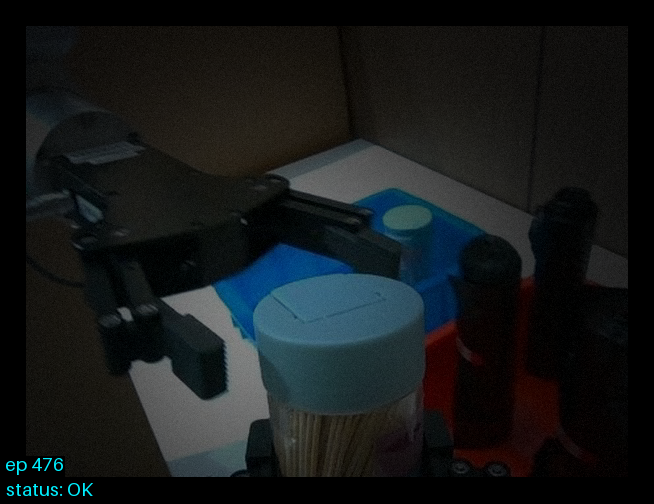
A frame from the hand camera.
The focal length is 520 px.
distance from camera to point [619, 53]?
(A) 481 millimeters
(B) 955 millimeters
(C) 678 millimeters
A
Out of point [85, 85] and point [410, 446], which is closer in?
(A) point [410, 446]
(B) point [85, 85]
A
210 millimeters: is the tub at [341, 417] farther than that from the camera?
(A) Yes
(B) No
B
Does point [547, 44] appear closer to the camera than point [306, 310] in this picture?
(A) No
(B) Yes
A
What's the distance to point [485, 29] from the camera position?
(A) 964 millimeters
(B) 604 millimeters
B
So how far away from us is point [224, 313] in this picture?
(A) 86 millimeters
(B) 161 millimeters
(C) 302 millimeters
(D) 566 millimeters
D
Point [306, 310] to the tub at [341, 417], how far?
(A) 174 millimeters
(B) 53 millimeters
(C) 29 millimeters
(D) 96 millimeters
C
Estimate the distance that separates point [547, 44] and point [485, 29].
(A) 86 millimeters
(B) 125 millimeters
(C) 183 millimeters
A
